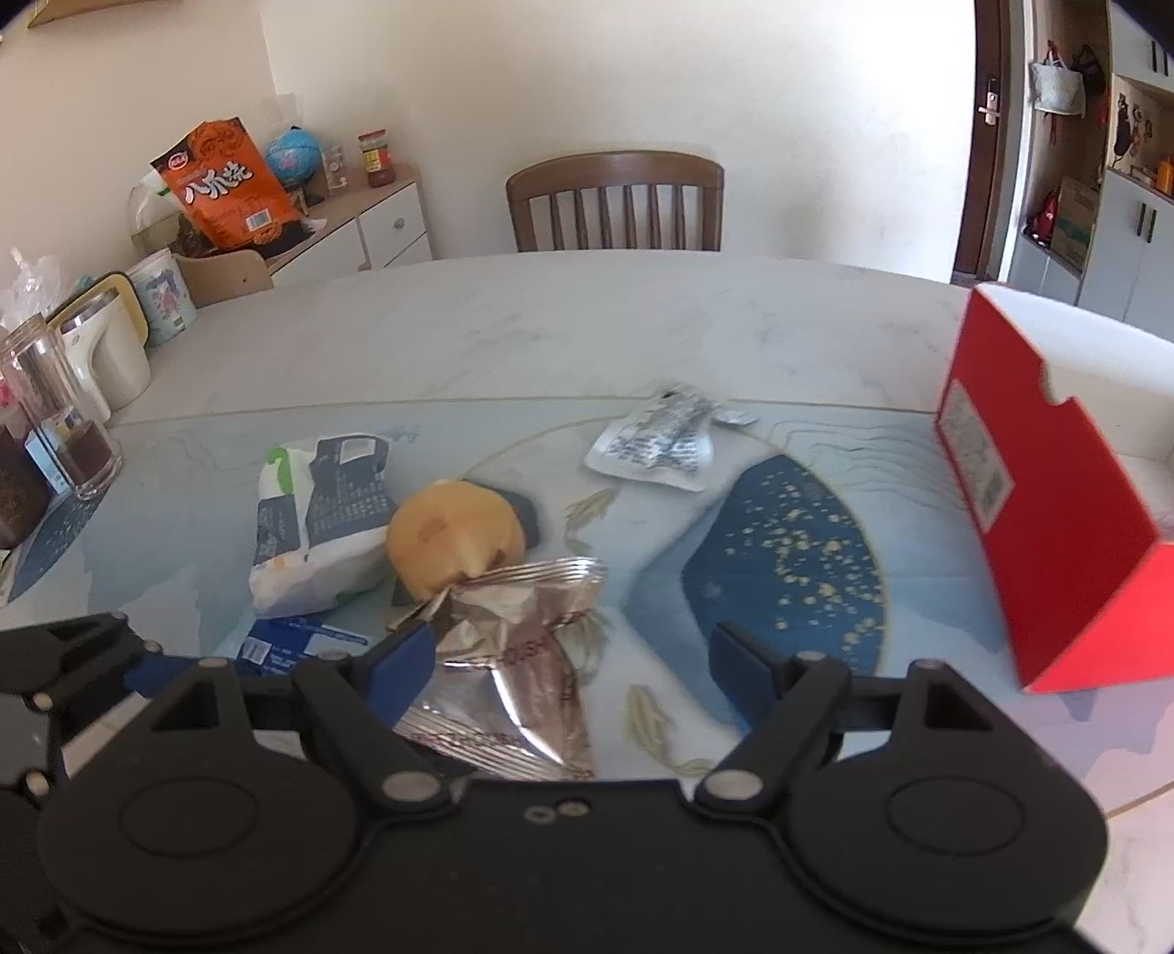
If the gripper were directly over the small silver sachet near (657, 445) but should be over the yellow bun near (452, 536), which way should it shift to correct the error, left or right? Left.
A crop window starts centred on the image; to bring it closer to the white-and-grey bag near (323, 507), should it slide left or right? Left.
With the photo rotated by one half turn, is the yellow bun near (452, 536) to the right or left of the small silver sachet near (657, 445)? Right.
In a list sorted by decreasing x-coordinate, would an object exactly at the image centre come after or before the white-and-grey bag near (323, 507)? Before.
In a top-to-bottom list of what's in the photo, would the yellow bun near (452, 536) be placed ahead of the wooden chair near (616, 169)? No.
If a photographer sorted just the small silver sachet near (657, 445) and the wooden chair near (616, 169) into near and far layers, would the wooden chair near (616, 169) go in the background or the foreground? The background.
